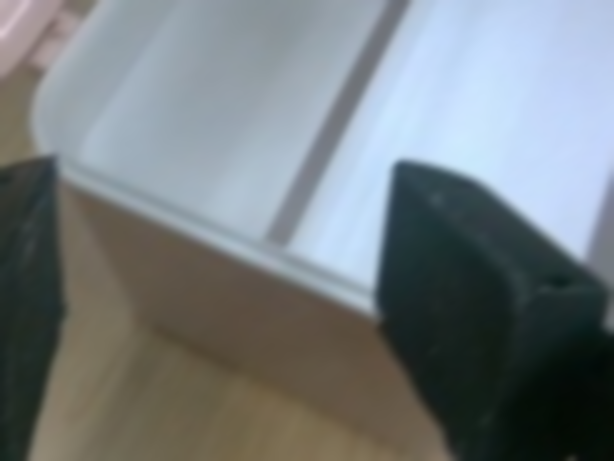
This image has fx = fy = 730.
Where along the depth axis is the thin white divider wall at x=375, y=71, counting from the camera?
Roughly 0.21 metres.

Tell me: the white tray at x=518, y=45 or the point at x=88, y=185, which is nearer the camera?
The point at x=88, y=185, I think.

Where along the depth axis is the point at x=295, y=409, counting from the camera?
About 0.28 metres from the camera.

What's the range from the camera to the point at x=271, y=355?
I'd say 0.24 metres.

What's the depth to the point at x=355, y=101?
Close to 0.22 metres.

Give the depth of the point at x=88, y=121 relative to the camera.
About 0.20 metres.

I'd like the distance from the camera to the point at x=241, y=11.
About 0.23 metres.

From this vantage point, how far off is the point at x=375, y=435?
Looks like 0.28 metres.

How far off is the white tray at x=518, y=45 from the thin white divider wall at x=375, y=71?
Looks like 0.04 metres.

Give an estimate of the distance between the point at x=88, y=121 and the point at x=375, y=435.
Approximately 0.15 metres.

